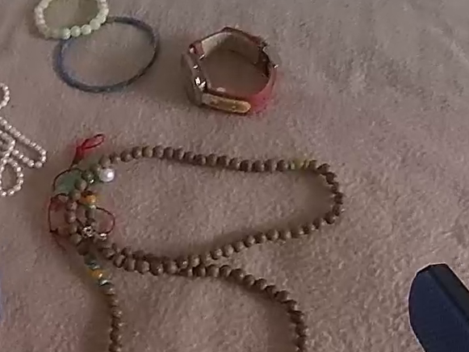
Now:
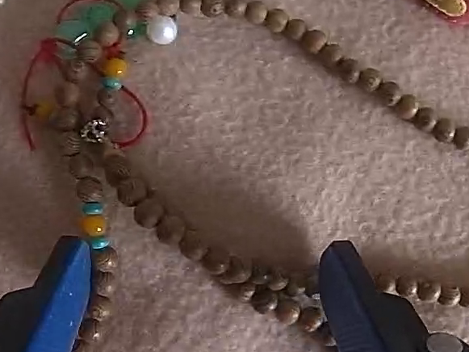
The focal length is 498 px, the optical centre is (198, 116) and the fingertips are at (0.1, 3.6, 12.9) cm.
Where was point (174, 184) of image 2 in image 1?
[138, 240]
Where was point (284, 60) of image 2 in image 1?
[169, 167]
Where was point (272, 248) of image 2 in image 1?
[193, 248]
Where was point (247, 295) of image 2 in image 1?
[190, 273]
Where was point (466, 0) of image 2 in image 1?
[249, 101]
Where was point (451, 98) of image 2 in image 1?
[259, 151]
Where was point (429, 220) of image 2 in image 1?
[270, 210]
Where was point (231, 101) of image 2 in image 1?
[151, 194]
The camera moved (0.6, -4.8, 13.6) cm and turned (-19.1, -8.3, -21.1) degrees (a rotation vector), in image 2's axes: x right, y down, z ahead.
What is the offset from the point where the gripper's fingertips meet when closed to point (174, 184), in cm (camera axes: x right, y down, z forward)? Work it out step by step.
In image 1: (138, 240)
Lens distortion: small
Corrected for the turn = (138, 240) rotated by (19.1, 8.3, 21.1) degrees = (201, 59)
Parallax in y = 59 - 184 = -125 px
Pixels from centre = 59 - 116 = -57 px
Depth = (focal length * move down - pixels from centre * move ahead) / parallax = (498 * (-4.8) - (-57) * 13.6) / (-125) = (-2390.4 - (-775.2)) / (-125) = -1615.2 / (-125) = 12.9 cm
Right of the camera = (x - centre x) * depth / focal length = (174 - 198) * 12.9 / 498 = -0.6 cm
Down from the camera = (y - centre y) * depth / focal length = (184 - 116) * 12.9 / 498 = 1.8 cm
Offset = (right, down, depth) - fingertips = (-0.6, 1.8, 12.9) - (0.1, 3.6, 12.9) = (-0.7, -1.8, 0.0) cm
Between the fingers? maybe
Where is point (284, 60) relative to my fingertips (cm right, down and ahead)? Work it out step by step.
In image 1: (169, 167)
Lens distortion: small
Corrected for the turn = (169, 167) rotated by (19.1, 8.3, 21.1) degrees = (255, 1)
Parallax in y = 1 - 60 = -59 px
Pixels from centre = 1 - 116 = -115 px
Depth = (focal length * move down - pixels from centre * move ahead) / parallax = (498 * (-4.8) - (-115) * 13.6) / (-59) = (-2390.4 - (-1564)) / (-59) = -826.4 / (-59) = 14.0 cm
Right of the camera = (x - centre x) * depth / focal length = (284 - 198) * 14.0 / 498 = 2.4 cm
Down from the camera = (y - centre y) * depth / focal length = (60 - 116) * 14.0 / 498 = -1.6 cm
Offset = (right, down, depth) - fingertips = (2.4, -1.6, 14.0) - (0.1, 3.6, 12.9) = (2.3, -5.2, 1.1) cm
Between the fingers? no
